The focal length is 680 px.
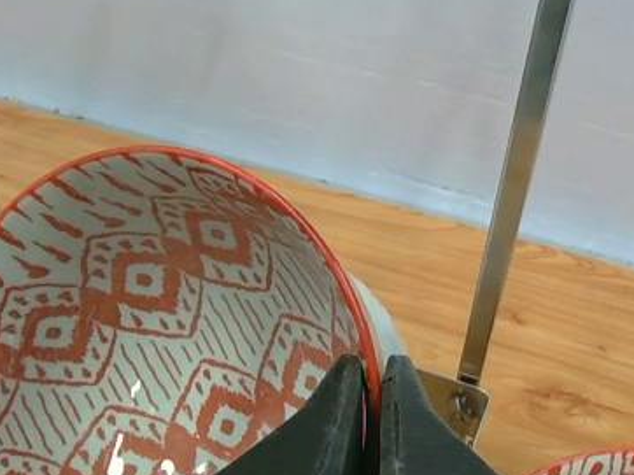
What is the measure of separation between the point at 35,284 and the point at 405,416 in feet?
0.38

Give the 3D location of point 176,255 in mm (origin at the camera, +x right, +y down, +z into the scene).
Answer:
(-35, 5, 180)

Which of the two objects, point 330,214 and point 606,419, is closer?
point 606,419

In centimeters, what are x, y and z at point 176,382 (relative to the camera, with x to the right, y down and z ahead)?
(-3.7, 3.9, 18.6)

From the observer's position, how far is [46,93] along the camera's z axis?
2.081 ft

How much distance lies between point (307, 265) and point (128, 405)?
0.209 feet

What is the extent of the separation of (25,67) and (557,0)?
21.51 inches

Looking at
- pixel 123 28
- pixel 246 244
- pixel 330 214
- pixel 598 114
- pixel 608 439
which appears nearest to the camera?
pixel 246 244

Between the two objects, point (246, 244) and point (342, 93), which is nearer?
point (246, 244)

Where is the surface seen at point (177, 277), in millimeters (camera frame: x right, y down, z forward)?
(-36, 11, 183)

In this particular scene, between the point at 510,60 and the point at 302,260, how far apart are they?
34.7 cm

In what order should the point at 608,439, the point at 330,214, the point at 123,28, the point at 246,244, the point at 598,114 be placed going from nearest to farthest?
the point at 246,244 → the point at 608,439 → the point at 598,114 → the point at 330,214 → the point at 123,28

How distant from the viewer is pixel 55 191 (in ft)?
0.56

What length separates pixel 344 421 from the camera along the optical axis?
103 mm

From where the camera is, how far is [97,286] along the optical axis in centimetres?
18.4

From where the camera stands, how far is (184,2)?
1.756 ft

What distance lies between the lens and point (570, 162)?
0.48m

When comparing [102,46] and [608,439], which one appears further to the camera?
[102,46]

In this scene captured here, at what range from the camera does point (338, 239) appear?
0.48 metres

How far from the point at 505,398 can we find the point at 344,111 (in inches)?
10.29

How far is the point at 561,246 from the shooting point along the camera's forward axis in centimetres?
50.6

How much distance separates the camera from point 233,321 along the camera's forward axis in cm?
18.3

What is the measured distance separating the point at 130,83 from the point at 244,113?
0.338 feet
